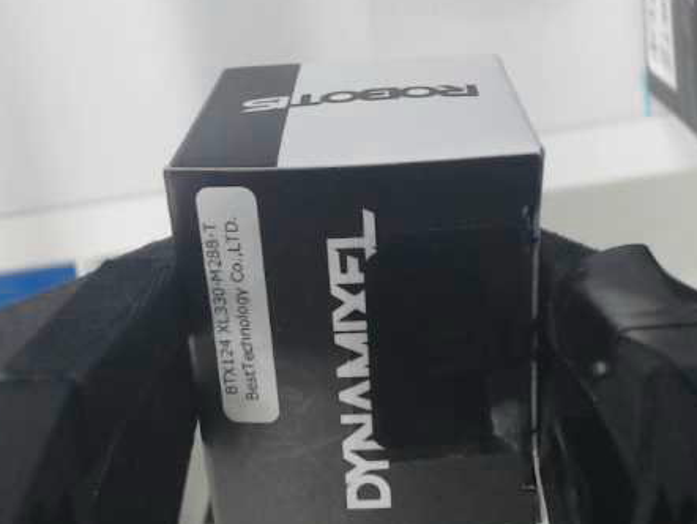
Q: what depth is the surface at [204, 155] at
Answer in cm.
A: 12.7 centimetres
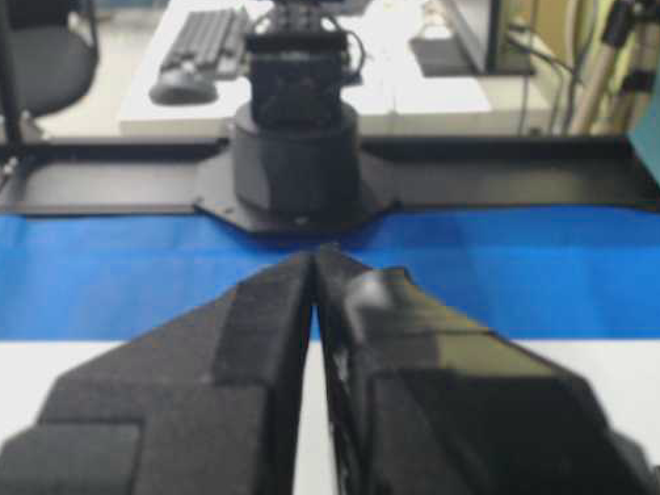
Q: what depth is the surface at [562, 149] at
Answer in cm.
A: 91.1 centimetres
